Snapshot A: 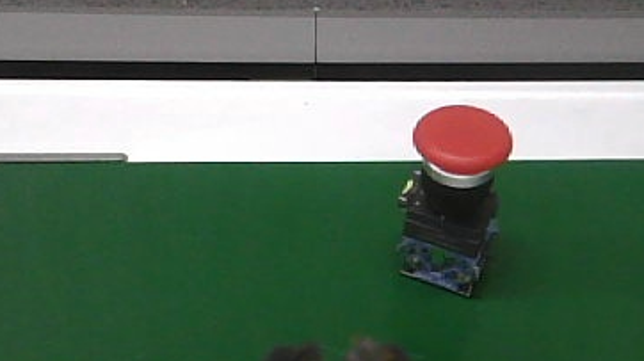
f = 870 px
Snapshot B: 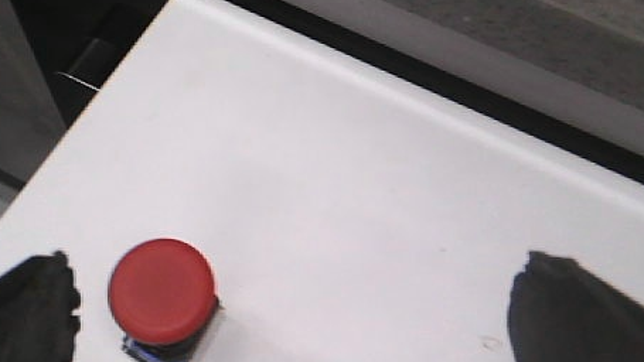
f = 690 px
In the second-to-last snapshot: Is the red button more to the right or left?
right

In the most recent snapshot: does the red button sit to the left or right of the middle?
left

